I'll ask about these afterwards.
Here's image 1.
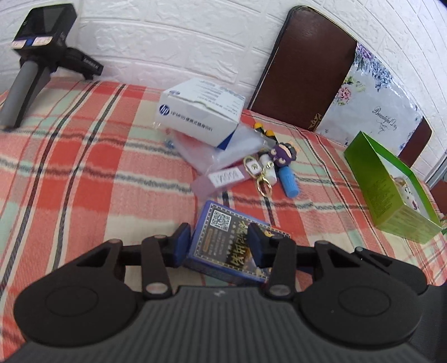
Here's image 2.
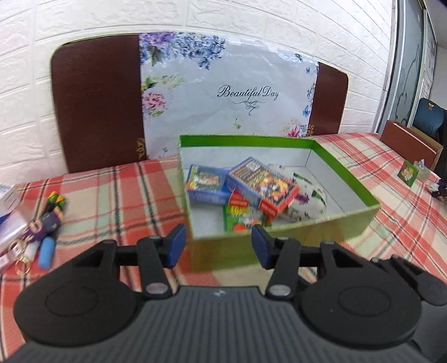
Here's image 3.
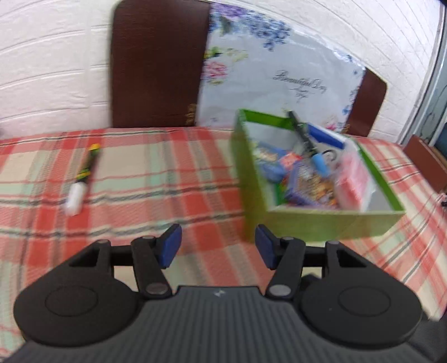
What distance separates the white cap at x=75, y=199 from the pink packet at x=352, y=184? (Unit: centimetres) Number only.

34.7

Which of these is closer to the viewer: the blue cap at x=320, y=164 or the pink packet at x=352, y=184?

pink packet

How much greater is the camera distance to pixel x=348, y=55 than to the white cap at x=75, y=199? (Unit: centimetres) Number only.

19.6

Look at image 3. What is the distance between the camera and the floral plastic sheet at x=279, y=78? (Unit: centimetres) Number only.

39.8

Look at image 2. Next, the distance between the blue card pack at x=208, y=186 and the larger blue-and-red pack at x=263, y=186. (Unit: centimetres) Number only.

7.3

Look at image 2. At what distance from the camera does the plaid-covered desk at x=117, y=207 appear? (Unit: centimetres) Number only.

28.3

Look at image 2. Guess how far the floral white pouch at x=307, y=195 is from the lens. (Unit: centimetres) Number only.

28.0

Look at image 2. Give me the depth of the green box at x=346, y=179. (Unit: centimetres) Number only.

31.5

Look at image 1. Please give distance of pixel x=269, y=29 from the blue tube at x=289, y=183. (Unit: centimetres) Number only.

28.5

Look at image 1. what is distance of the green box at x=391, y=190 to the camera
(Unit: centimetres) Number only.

25.4

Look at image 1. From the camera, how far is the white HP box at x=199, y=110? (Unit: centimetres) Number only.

17.4

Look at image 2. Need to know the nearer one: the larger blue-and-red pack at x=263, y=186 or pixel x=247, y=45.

larger blue-and-red pack at x=263, y=186

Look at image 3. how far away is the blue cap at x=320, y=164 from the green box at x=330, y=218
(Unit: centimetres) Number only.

10.4

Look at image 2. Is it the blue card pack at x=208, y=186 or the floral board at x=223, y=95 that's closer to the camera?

blue card pack

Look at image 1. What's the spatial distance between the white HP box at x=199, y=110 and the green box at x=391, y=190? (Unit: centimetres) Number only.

31.9

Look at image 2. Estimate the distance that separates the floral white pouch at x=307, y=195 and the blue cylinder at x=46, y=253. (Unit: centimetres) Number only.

36.0

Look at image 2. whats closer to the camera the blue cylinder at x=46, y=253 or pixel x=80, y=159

blue cylinder at x=46, y=253

